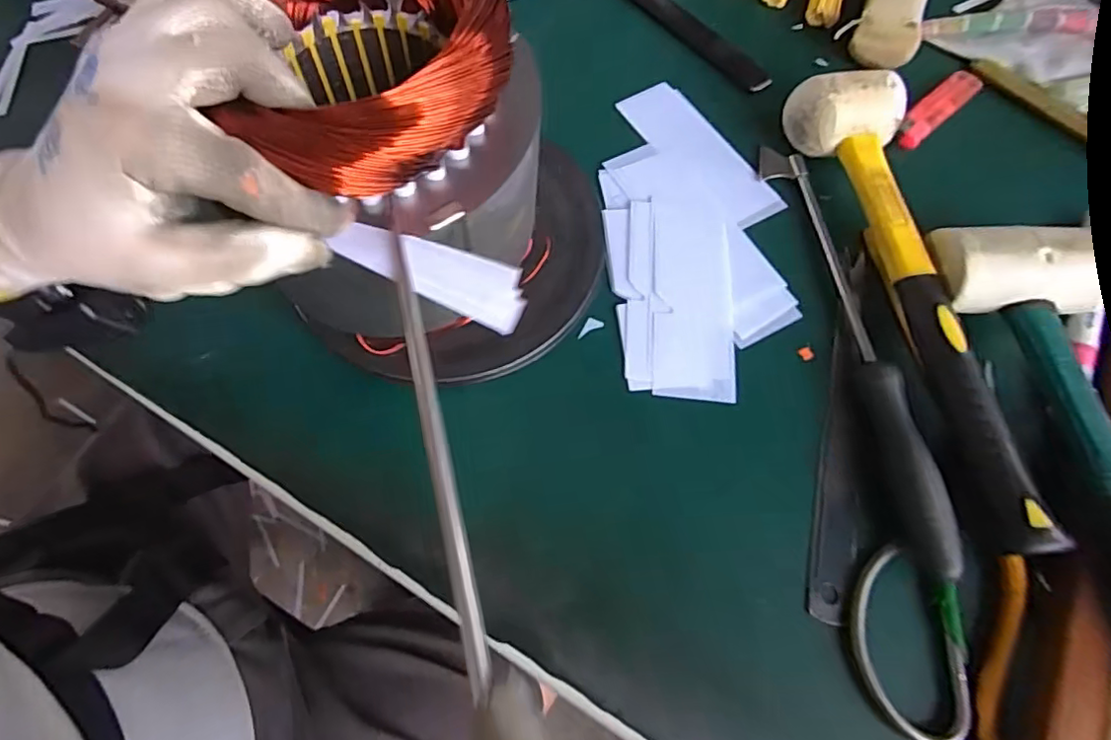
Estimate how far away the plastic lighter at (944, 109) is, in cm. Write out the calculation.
Endpoints: (897, 143), (975, 74)
True size: about 7.1 cm
Apparent size = sqrt((975 - 897)^2 + (143 - 74)^2) = 104 px
Focal length: about 590 px
Depth = focal length * true size / apparent size = 590 * 7.1 / 104 = 40.3 cm
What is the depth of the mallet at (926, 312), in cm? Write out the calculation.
Endpoints: (831, 74), (1008, 553)
True size: about 27.8 cm
Apparent size = sqrt((1008 - 831)^2 + (553 - 74)^2) = 511 px
Depth = focal length * true size / apparent size = 590 * 27.8 / 511 = 32.1 cm
